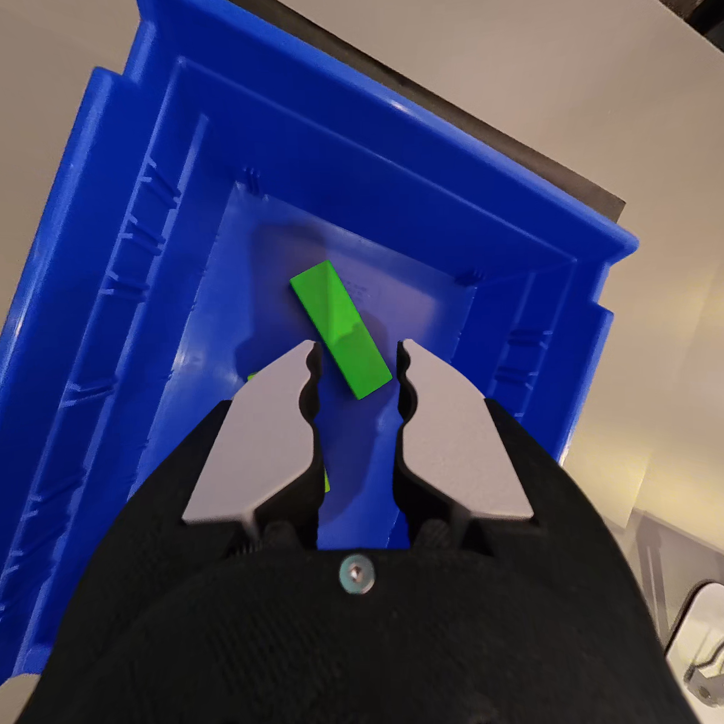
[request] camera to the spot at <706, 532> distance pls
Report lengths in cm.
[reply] The depth is 35.6 cm.
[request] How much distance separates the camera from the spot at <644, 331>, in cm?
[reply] It's about 27.5 cm away.
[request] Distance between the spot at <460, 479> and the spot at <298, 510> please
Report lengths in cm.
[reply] Roughly 3.9 cm in a straight line.
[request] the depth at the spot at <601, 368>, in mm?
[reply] 268 mm.
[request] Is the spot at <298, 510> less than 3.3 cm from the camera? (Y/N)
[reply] N.
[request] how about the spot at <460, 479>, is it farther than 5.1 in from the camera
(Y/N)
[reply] N.
